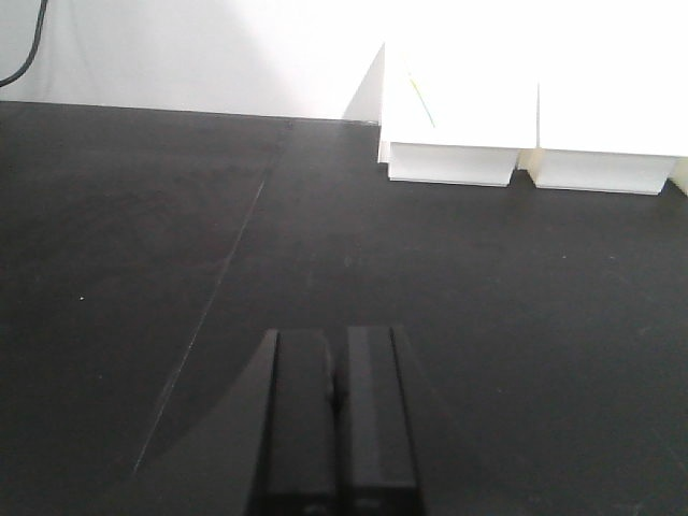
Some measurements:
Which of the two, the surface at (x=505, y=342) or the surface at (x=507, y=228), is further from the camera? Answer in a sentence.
Of the surface at (x=505, y=342) and the surface at (x=507, y=228), the camera is farther from the surface at (x=507, y=228).
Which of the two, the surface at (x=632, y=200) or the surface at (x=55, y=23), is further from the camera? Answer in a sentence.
Of the surface at (x=632, y=200) and the surface at (x=55, y=23), the camera is farther from the surface at (x=55, y=23).
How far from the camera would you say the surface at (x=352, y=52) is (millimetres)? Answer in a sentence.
In this image, the depth of the surface at (x=352, y=52) is roughly 726 millimetres.
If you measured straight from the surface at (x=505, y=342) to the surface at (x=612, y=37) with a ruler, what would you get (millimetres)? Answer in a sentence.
The segment joining the surface at (x=505, y=342) and the surface at (x=612, y=37) has a length of 520 millimetres.
